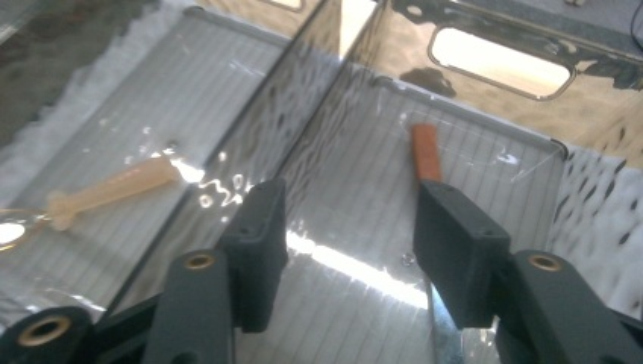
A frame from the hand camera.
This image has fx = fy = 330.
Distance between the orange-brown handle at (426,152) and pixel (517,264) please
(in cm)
They're about 16.6cm apart.
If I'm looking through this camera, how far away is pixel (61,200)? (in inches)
Around 8.2in.
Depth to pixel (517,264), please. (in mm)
Estimated at 66mm.
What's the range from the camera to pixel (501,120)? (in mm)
It's about 238mm away.
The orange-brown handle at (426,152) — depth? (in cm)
22.5cm.
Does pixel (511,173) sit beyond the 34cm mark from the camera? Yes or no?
no
